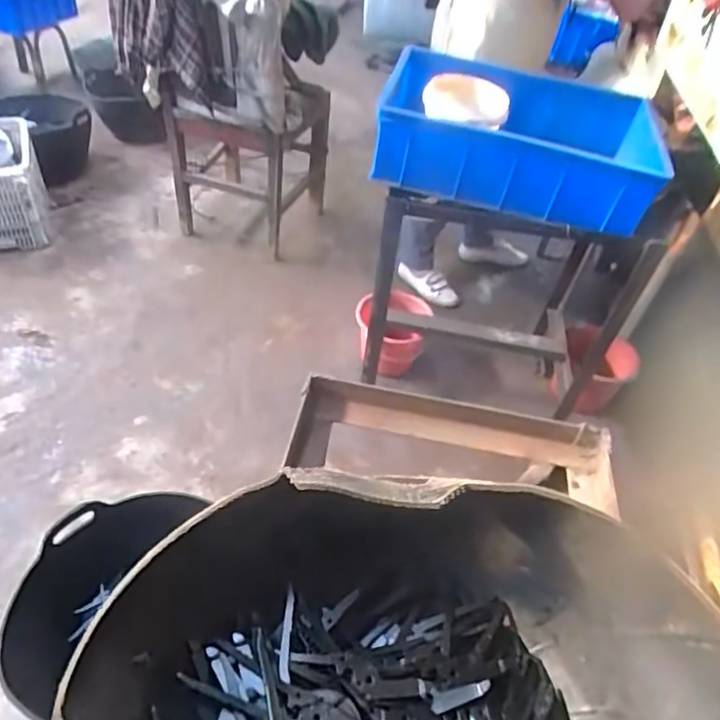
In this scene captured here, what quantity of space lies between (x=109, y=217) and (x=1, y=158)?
0.403m

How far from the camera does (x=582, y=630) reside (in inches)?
19.54

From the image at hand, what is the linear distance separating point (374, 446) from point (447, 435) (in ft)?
0.302

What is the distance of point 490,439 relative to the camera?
0.727 m

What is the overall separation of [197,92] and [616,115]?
1.080 m

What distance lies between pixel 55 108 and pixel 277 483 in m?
2.516

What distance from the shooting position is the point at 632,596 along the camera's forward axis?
46.0 centimetres

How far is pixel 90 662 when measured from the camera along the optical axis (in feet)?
1.251

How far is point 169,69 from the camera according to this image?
1557 millimetres

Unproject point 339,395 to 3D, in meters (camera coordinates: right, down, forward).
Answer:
(-0.026, 0.044, 0.737)

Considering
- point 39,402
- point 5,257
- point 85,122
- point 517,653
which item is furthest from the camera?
point 85,122

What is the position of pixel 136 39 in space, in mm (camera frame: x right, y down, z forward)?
(-592, -848, 1564)

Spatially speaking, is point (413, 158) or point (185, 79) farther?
point (185, 79)

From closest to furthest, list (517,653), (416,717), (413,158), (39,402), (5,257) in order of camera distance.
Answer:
(416,717) → (517,653) → (413,158) → (39,402) → (5,257)

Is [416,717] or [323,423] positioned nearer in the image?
[416,717]

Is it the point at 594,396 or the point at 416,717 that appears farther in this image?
the point at 594,396

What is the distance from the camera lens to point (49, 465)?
139.1 centimetres

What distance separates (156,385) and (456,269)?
1203 millimetres

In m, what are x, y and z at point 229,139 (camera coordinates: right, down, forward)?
(-0.441, -0.743, 1.989)

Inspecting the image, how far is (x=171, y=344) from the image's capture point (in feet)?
5.729

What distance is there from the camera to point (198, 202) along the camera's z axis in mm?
2309

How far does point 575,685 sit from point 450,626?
0.367 ft

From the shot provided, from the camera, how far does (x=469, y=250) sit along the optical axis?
2.200m
